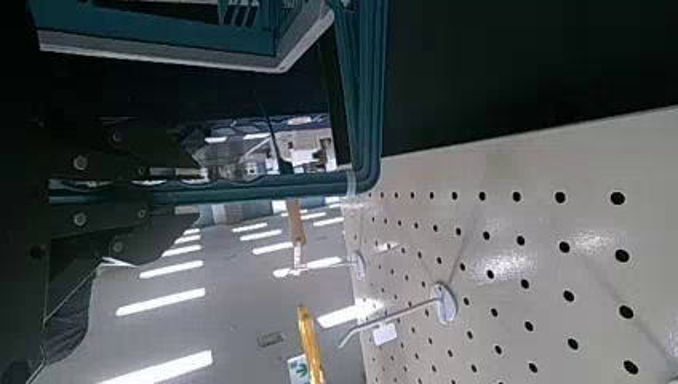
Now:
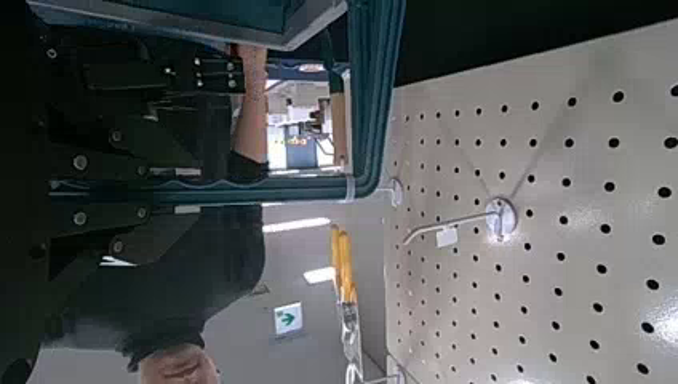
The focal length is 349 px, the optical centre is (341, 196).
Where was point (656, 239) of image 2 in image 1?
[571, 342]
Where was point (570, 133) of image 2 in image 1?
[485, 226]
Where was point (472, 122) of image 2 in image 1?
[408, 205]
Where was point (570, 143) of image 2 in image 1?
[486, 235]
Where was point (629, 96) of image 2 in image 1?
[525, 197]
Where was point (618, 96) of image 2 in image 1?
[516, 196]
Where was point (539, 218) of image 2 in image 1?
[474, 307]
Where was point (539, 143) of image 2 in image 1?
[463, 232]
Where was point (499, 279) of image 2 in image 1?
[453, 365]
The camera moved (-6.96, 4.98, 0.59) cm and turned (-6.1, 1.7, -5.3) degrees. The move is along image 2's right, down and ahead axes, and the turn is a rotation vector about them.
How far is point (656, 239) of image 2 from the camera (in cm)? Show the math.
Match in image 1: (571, 342)
Lens distortion: small
Corrected for the turn = (571, 342) rotated by (6.1, -1.7, 5.3) degrees = (536, 317)
Disparity in x = 536 − 656 = -120 px
Pixels from centre = 536 − 341 = 195 px
Depth = (focal length × move right − pixels from centre × move ahead) / disparity = (349 × (-6.96) − 195 × 0.59) / (-120) = (-2429.04 − 115.05) / (-120) = -2544.09 / (-120) = 21.2 cm
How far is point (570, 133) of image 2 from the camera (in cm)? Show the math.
Match in image 1: (485, 226)
Lens distortion: small
Corrected for the turn = (485, 226) rotated by (6.1, -1.7, 5.3) degrees = (471, 201)
Disparity in x = 471 − 570 = -99 px
Pixels from centre = 471 − 341 = 130 px
Depth = (focal length × move right − pixels from centre × move ahead) / disparity = (349 × (-6.96) − 130 × 0.59) / (-99) = (-2429.04 − 76.7) / (-99) = -2505.74 / (-99) = 25.3 cm
